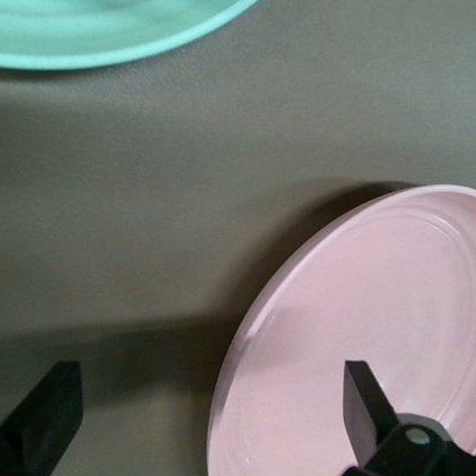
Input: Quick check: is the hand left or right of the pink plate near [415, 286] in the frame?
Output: Left
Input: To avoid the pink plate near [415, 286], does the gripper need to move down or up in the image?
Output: Down
